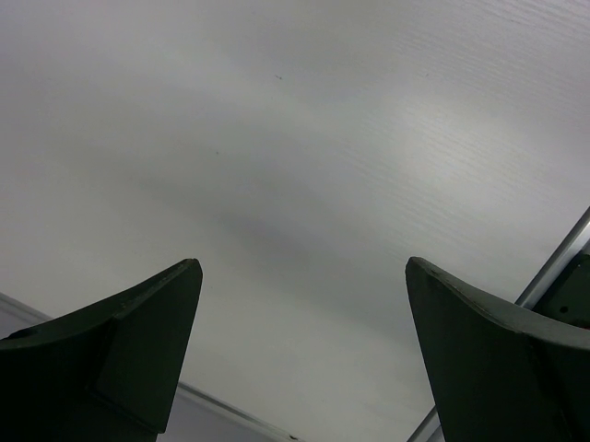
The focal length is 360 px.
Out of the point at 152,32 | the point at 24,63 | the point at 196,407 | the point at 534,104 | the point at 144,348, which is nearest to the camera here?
the point at 144,348

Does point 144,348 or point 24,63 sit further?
point 24,63

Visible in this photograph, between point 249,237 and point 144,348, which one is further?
point 249,237

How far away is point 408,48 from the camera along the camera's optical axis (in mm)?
273

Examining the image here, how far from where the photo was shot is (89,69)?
32.0cm

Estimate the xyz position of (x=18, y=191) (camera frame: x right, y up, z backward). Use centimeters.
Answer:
(-29.4, 3.2, -37.3)

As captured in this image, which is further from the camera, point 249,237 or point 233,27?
point 249,237

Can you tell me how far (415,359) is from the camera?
35.6 centimetres

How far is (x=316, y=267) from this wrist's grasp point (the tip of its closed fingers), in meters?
0.20

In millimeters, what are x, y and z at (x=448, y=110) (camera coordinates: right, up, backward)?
(117, 87, -282)

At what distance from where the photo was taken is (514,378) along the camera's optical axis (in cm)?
7.2

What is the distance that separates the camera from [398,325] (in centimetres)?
34.7

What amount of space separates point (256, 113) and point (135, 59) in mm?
118

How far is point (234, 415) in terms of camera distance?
1.392ft

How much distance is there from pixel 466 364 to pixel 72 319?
0.10m

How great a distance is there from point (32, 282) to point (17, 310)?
72 millimetres

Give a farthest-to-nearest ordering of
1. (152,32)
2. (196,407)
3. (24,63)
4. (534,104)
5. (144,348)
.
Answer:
(196,407)
(24,63)
(152,32)
(534,104)
(144,348)

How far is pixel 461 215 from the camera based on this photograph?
1.001ft

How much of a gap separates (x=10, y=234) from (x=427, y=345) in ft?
1.48

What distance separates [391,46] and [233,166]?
16.3 cm

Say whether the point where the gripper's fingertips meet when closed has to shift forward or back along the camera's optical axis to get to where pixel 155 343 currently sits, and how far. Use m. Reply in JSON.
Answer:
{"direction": "back", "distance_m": 0.044}

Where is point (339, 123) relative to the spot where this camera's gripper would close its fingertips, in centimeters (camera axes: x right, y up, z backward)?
(3.2, 10.0, -15.0)

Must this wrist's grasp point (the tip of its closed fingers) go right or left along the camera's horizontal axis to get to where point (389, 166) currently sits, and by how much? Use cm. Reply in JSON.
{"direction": "right", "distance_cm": 7.5}

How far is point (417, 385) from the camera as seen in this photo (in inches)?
14.37

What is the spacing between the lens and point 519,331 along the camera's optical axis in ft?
0.24

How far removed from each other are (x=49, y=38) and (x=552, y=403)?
0.42m

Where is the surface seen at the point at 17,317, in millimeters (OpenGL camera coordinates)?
(-358, -121, -451)
